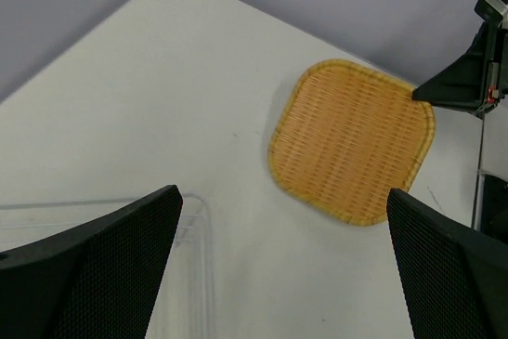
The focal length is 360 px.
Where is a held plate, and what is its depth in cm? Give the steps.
Position in the image: (354, 140)
Endpoints: (317, 208), (384, 73)
Size in the image = √((384 - 317)² + (208 - 73)²) = 151 px
Real size ≈ 20.1 cm
Distance = focal length · real size / size in the image = 360 · 20.1 / 151 = 47.9 cm
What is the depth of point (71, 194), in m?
0.453
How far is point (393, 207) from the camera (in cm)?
13.9
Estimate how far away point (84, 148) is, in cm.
48.7
